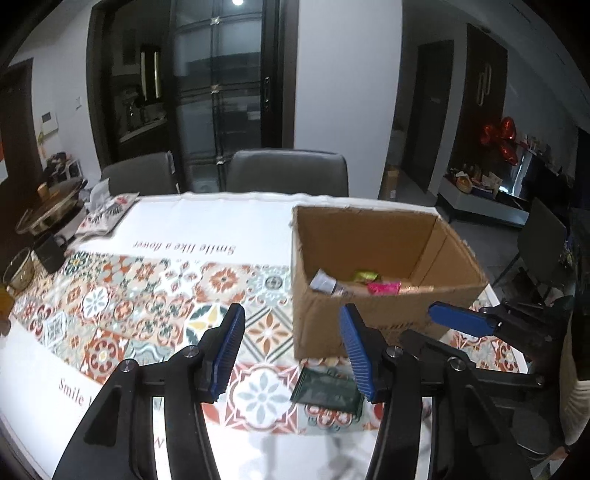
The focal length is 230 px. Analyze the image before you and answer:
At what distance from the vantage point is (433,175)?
2.279 meters

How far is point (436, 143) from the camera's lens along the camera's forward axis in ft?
7.001

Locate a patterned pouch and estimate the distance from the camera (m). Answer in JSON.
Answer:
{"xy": [107, 214], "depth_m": 0.481}

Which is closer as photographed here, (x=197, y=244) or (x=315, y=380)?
(x=315, y=380)

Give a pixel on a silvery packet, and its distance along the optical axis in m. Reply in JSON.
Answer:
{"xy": [325, 282], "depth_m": 0.346}

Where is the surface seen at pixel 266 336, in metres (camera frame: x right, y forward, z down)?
(-0.038, 0.313, 0.125)

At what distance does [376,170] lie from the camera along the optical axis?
133.7 centimetres

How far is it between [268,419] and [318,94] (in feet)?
4.495

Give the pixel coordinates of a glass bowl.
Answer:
(20, 271)

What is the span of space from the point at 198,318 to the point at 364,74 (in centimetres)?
137.0

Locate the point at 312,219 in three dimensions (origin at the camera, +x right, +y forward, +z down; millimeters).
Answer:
(27, 303, -42)

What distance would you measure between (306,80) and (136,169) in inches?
38.16

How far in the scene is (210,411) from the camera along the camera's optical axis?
8.71 inches

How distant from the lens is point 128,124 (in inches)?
75.69

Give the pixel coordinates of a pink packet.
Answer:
[383, 287]

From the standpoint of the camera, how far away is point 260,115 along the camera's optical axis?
4.027ft

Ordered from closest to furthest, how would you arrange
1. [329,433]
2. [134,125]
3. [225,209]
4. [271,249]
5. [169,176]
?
[329,433], [271,249], [225,209], [169,176], [134,125]

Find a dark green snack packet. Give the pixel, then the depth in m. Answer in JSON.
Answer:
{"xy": [326, 387], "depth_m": 0.247}

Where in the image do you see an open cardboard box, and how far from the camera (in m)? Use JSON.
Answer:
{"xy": [372, 314], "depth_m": 0.206}

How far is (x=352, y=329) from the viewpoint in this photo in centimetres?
9.8

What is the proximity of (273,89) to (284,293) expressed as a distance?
1266mm

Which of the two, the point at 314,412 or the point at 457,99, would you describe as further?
the point at 457,99

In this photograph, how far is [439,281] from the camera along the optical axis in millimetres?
303
